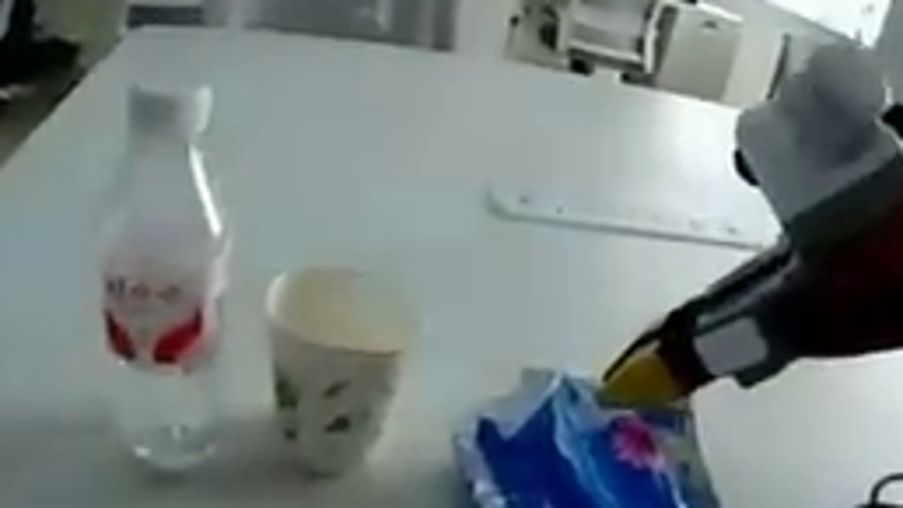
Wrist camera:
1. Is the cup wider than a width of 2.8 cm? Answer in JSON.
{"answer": true}
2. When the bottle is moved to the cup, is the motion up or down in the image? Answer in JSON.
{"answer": "down"}
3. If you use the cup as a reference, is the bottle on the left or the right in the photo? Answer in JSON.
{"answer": "left"}
